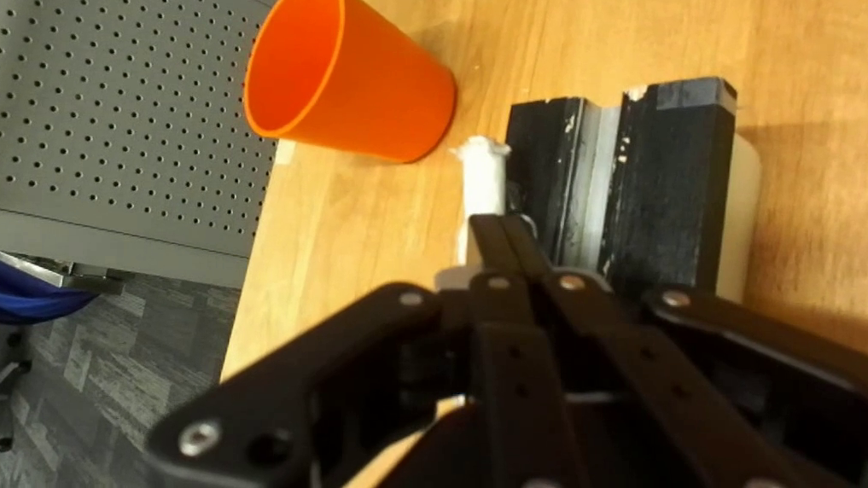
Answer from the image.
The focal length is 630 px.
Point to any bar, then give the depth in inches.

(669, 190), 6.3 inches

How much does the orange cup measure along its longest side?

4.1 inches

